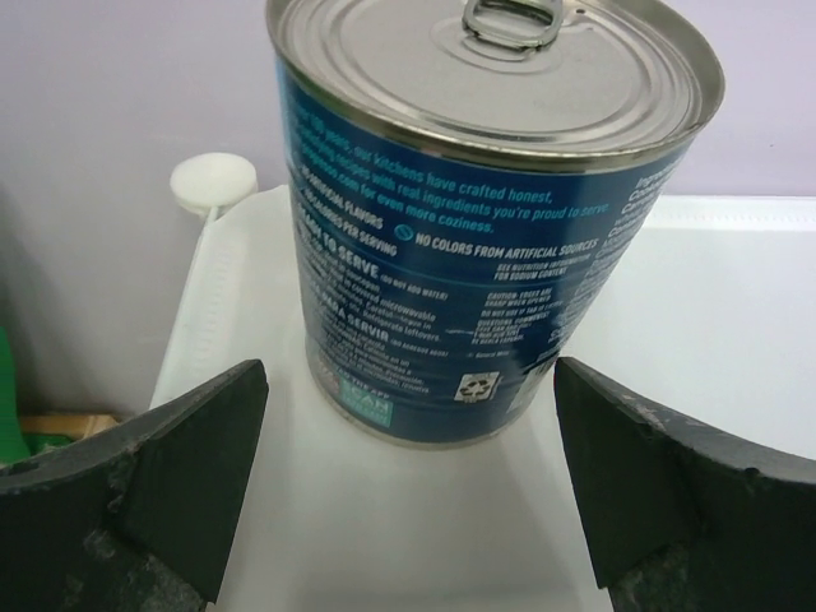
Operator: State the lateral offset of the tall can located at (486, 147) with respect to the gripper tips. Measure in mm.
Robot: That's 12 mm right.
